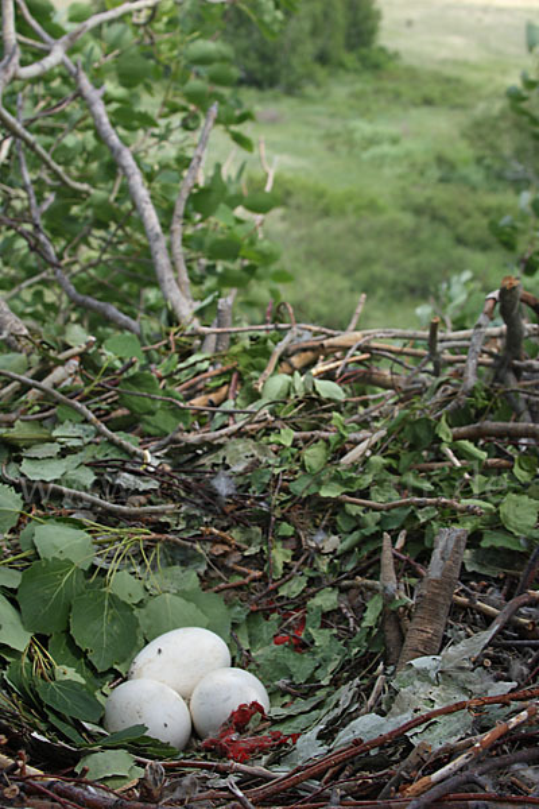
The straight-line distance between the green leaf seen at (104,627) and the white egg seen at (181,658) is 6 cm.
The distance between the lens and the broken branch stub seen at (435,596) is 81 cm.
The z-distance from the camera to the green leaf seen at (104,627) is 85 cm.
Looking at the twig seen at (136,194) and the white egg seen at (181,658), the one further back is the twig.
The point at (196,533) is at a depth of 94 cm.
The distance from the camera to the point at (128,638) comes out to 86 cm.
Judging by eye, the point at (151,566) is 94 cm from the camera.
